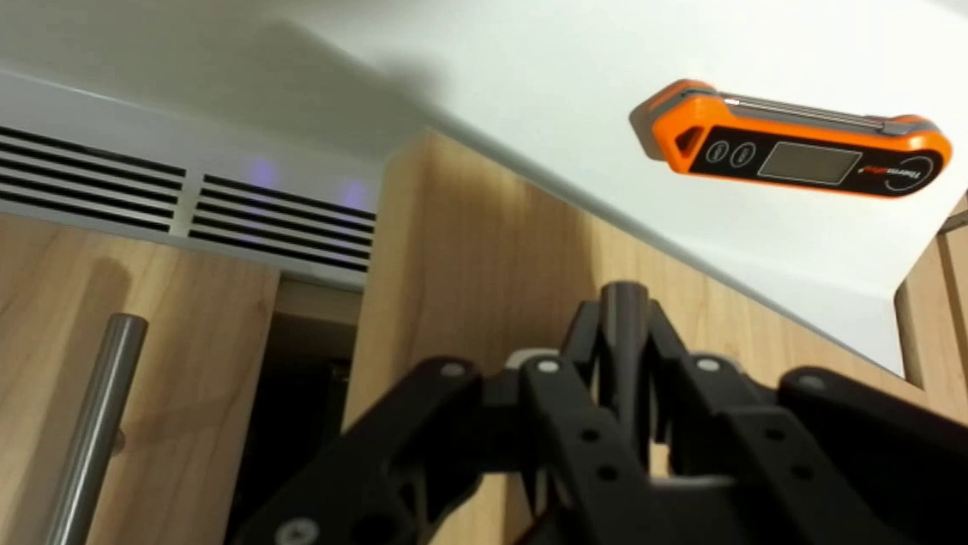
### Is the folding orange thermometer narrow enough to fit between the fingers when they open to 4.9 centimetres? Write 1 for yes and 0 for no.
1

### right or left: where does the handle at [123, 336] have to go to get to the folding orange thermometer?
right

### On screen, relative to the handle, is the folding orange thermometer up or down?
up

